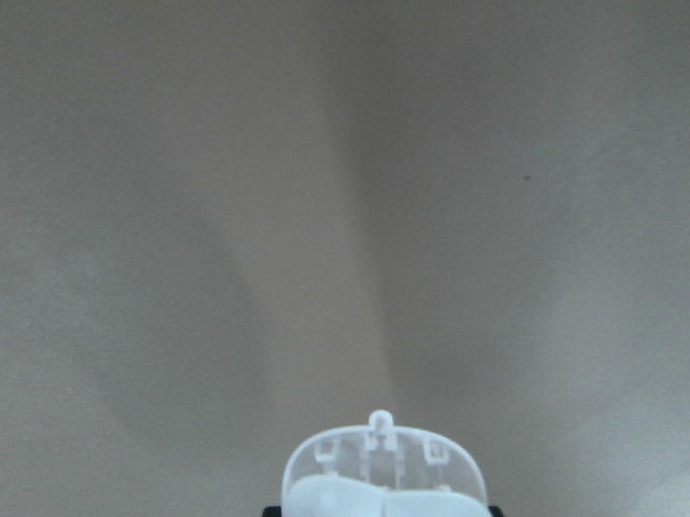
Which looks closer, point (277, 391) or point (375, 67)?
point (375, 67)

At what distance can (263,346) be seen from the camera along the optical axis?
23.7 centimetres

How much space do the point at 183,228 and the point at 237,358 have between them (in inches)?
2.84

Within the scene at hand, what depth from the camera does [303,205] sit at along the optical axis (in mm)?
202

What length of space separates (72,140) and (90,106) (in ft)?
0.05

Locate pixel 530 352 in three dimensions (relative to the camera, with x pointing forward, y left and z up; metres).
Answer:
(0.259, -0.096, -0.048)

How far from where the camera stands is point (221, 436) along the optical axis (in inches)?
10.48

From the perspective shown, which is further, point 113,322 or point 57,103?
point 113,322

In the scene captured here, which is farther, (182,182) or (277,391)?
(277,391)

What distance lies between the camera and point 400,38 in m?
0.17

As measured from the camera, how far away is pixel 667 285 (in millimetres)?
249

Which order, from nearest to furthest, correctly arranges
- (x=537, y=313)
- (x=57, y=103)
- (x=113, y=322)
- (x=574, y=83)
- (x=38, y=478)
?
1. (x=57, y=103)
2. (x=574, y=83)
3. (x=113, y=322)
4. (x=537, y=313)
5. (x=38, y=478)

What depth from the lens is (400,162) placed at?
7.76 inches

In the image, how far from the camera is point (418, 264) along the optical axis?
22.3 cm

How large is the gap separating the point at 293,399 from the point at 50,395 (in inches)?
4.53

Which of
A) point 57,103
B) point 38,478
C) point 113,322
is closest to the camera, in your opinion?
point 57,103

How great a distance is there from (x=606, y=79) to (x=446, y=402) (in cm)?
17.4

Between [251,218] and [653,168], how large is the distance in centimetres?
17.4

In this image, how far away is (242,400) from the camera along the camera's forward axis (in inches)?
9.97

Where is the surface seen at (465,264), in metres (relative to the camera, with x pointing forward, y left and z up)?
(0.226, -0.054, -0.002)

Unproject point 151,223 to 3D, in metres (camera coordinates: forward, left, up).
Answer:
(0.196, 0.076, 0.015)

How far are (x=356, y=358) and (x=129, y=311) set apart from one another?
0.350ft

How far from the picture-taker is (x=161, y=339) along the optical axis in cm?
22.6
